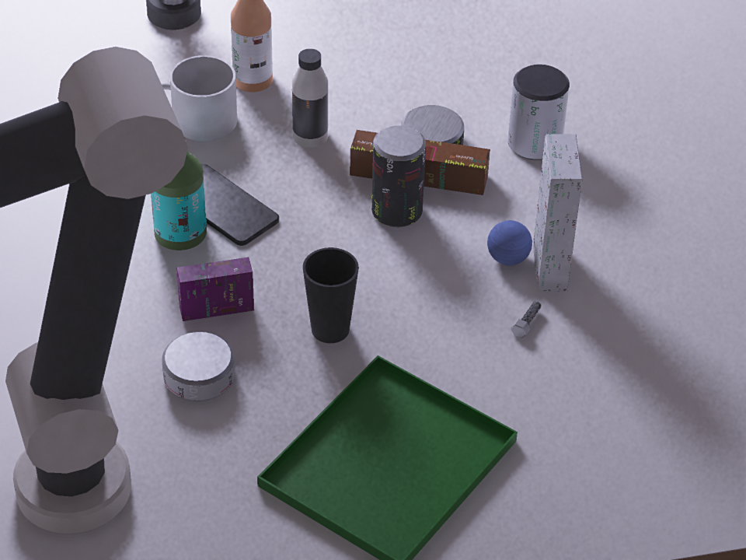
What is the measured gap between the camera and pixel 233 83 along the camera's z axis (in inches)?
96.61

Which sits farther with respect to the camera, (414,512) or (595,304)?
(595,304)

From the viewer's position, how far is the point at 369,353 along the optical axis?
7.277 ft

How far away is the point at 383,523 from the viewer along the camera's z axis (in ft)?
6.68

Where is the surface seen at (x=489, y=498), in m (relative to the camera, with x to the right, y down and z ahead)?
(0.130, 0.245, 2.066)

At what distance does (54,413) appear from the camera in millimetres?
1894

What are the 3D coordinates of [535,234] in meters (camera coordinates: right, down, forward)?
(0.205, -0.057, 2.321)

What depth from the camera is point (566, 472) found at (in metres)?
2.10

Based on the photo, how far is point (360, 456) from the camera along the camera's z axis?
2.10 m

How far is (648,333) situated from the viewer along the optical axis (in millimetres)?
2250

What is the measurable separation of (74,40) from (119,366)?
635mm

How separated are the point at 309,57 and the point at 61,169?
736mm

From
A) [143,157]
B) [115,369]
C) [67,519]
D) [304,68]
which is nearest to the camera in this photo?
[143,157]

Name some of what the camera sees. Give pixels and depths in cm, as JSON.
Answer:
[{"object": "can", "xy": [198, 366], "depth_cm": 215.1}, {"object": "box", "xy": [556, 211], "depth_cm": 220.1}]

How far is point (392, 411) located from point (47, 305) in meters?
0.48

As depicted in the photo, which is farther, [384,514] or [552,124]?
[552,124]

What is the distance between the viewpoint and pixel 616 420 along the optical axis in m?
2.15

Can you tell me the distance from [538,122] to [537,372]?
0.38m
